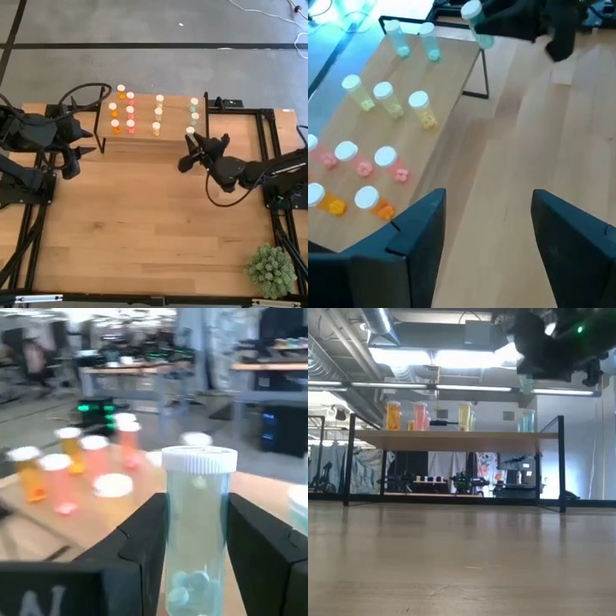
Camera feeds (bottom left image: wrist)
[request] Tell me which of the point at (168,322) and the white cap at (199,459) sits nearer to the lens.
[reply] white cap at (199,459)
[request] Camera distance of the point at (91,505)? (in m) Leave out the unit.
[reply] 0.309
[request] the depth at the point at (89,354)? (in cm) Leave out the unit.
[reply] 395.4
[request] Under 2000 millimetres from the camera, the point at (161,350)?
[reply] no
